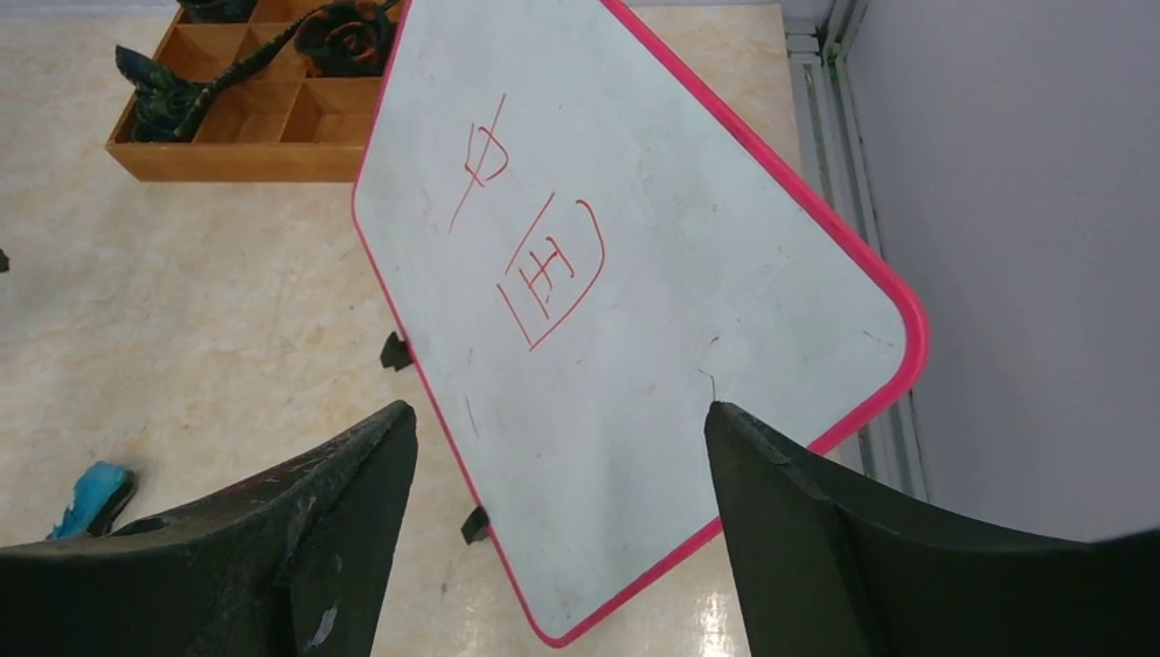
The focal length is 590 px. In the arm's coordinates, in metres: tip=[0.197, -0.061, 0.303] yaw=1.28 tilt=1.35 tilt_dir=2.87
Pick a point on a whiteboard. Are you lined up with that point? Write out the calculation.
Whiteboard: pixel (625, 274)
Going straight down, the gripper lands at: (596, 531)
Error right in the picture ≈ 0.019 m
Error up in the picture ≈ 0.105 m
Picture right, in the arm's axes = (cos(yaw), sin(yaw)) = (cos(1.28), sin(1.28)) = (0.287, 0.958)
Picture up, in the arm's axes = (-sin(yaw), cos(yaw)) = (-0.958, 0.287)
Move = error right × picture right + error up × picture up = 0.019 × (0.287, 0.958) + 0.105 × (-0.958, 0.287) = (-0.095, 0.048) m
New position = tip + move = (0.197, -0.061) + (-0.095, 0.048) = (0.102, -0.013) m
Distance to move = √((-0.095)² + 0.048²) = 0.106 m
Lined up (within 0.02 m)? 0.106 ≥ 0.02, so no
